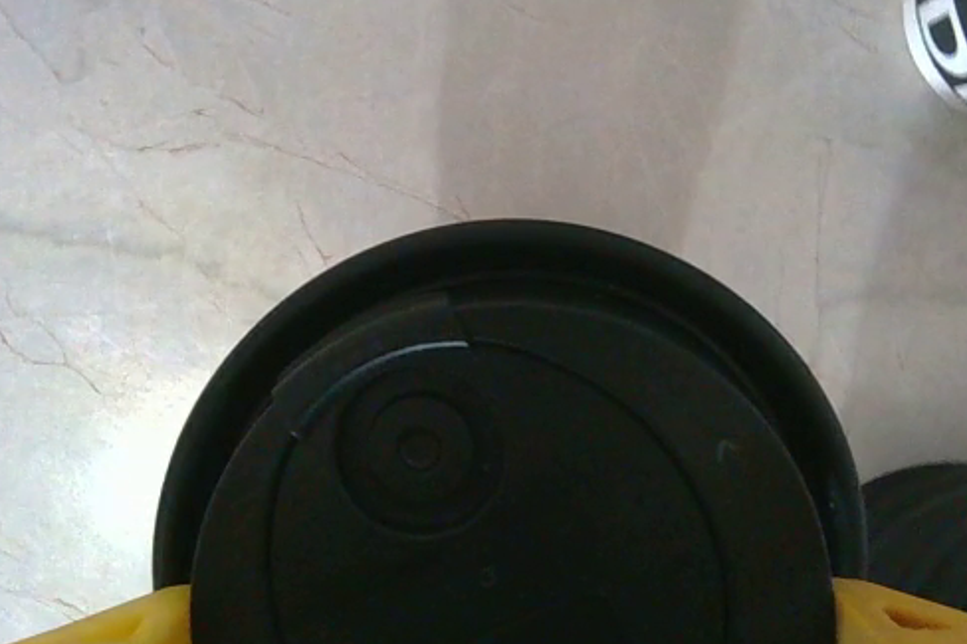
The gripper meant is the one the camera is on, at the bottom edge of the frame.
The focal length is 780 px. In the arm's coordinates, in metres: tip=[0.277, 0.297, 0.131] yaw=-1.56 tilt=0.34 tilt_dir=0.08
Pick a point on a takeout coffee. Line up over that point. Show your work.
Takeout coffee: at (510, 516)
Where the gripper would land: (512, 633)
Offset right in the picture ≈ 0.000 m
Offset up in the picture ≈ 0.018 m
Picture right, in the arm's axes = (cos(yaw), sin(yaw)) = (cos(-1.56), sin(-1.56)) = (0.011, -1.000)
Picture up, in the arm's axes = (-sin(yaw), cos(yaw)) = (1.000, 0.011)
Move = offset right × picture right + offset up × picture up = 0.000 × (0.011, -1.000) + 0.018 × (1.000, 0.011) = (0.018, 0.000) m
Target = tip + move = (0.277, 0.297) + (0.018, 0.000) = (0.295, 0.297) m
Distance to move = √(0.018² + 0.000²) = 0.018 m
Lined up already (within 0.02 m)? 0.018 < 0.02, so yes
